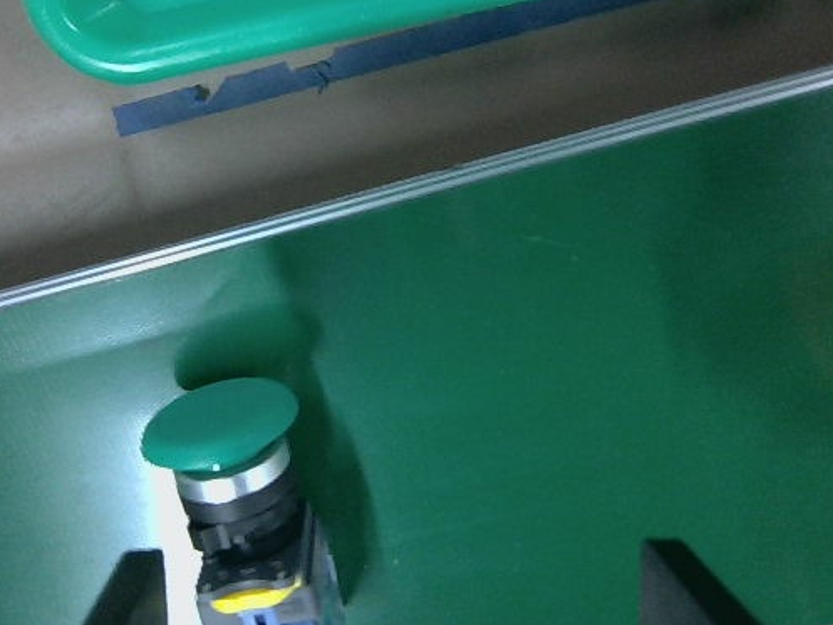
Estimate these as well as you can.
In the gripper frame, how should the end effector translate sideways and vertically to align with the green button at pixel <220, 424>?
left: 4.0 cm / up: 2.1 cm
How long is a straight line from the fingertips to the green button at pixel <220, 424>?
5.3 cm
